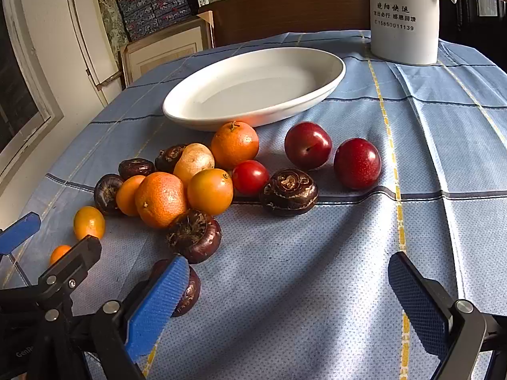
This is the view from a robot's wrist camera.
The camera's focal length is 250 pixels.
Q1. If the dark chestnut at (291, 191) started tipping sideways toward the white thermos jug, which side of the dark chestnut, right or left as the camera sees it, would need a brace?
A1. right

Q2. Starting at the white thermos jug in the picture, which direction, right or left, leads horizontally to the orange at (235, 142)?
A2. left

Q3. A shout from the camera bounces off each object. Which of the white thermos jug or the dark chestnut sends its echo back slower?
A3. the white thermos jug

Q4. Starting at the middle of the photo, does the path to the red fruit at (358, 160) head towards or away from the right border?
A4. towards

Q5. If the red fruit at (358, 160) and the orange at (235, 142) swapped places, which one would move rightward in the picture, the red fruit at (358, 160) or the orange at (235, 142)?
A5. the orange

